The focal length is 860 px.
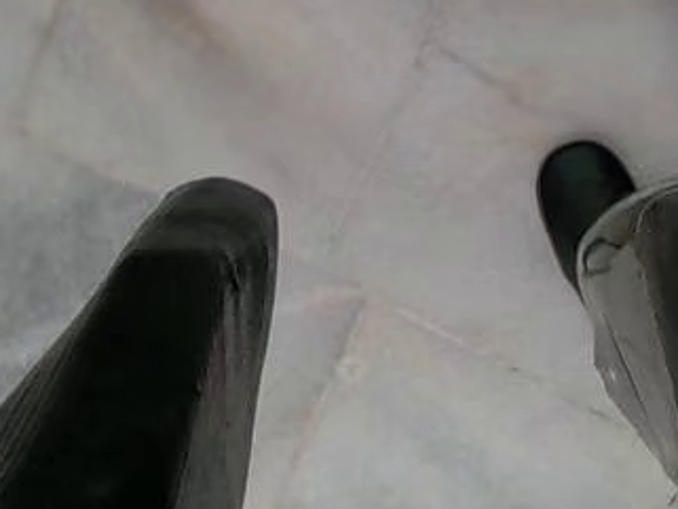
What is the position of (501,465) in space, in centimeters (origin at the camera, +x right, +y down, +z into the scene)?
(12.6, 16.1, 67.3)

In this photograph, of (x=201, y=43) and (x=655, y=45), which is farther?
(x=201, y=43)

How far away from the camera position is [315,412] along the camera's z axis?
2.280ft

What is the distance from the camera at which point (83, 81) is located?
0.680m

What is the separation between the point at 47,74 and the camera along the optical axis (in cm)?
68.6

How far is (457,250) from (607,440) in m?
0.182

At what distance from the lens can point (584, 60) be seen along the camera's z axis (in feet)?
1.953

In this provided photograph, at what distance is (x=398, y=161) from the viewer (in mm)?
639

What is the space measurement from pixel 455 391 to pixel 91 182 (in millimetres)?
329

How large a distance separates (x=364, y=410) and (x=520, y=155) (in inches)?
9.17

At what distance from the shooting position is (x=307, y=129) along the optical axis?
64.8 centimetres

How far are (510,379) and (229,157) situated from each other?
0.273m

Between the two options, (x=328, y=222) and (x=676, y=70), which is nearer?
(x=676, y=70)

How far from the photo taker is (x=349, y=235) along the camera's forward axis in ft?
2.161

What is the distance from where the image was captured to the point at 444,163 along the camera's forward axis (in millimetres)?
632

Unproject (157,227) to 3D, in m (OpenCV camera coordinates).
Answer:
(-0.017, -0.003, 0.084)

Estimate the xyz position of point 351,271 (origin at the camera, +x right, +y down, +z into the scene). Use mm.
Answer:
(11, 12, 664)

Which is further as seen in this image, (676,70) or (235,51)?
(235,51)

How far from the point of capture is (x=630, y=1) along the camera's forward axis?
580 mm

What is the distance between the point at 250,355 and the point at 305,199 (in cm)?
57.5

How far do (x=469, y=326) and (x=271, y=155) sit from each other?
0.199 m
